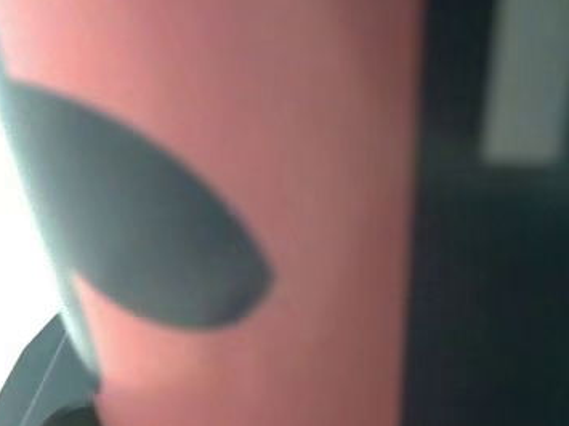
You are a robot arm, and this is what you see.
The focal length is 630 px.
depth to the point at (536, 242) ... 6.1 centimeters
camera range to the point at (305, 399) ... 8.1 centimeters
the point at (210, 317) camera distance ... 7.9 centimeters
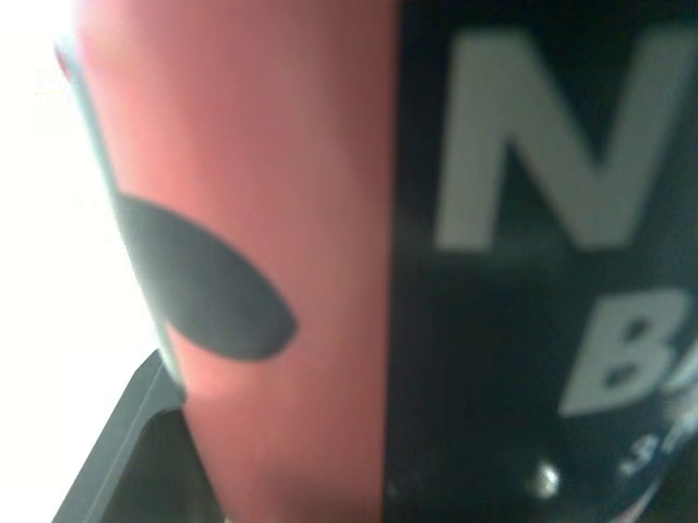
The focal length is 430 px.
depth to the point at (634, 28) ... 3.5 centimeters
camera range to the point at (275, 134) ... 4.2 centimeters
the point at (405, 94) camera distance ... 3.8 centimeters
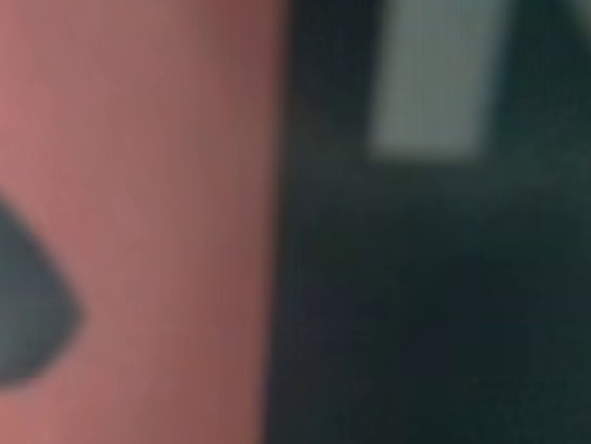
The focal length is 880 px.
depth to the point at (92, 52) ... 4.3 centimeters
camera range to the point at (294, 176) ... 4.5 centimeters
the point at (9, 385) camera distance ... 5.5 centimeters
